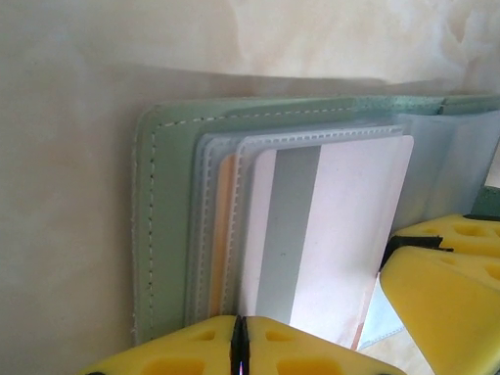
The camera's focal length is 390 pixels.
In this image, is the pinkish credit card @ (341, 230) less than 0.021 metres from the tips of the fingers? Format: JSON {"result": false}
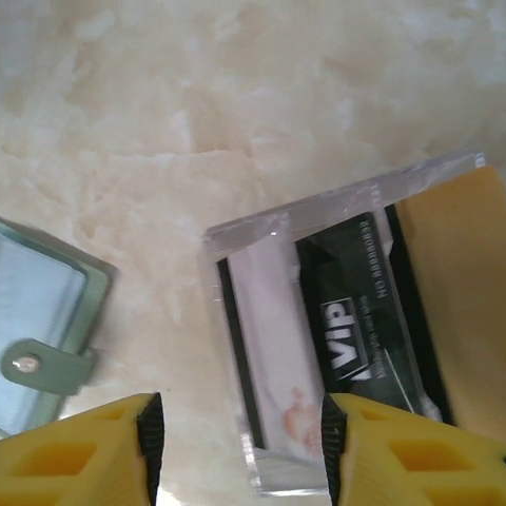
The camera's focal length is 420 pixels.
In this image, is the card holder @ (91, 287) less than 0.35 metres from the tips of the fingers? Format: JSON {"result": true}
